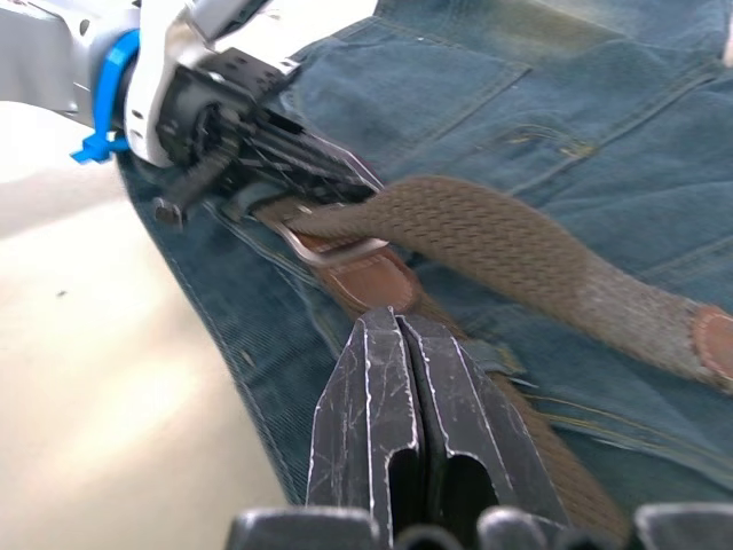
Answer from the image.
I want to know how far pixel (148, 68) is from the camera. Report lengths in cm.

17.9cm

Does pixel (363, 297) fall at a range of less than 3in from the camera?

no

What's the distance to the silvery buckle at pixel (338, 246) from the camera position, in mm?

169mm

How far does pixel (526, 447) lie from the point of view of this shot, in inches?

2.4in

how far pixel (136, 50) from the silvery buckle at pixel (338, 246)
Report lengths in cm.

12.2cm

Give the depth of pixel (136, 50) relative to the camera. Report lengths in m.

0.187m

